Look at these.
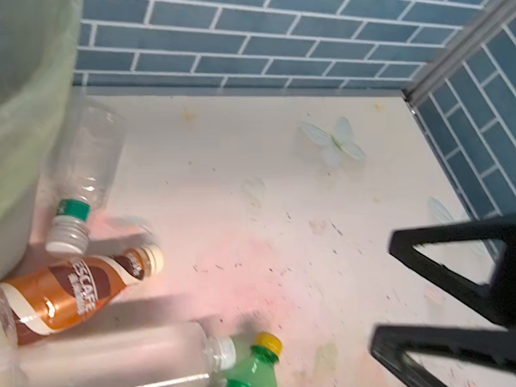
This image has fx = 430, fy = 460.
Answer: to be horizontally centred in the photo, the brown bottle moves right.
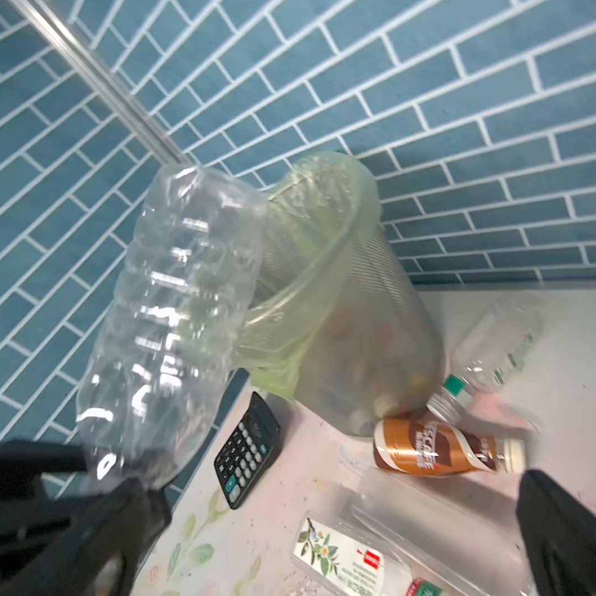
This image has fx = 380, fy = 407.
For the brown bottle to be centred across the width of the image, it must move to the left.
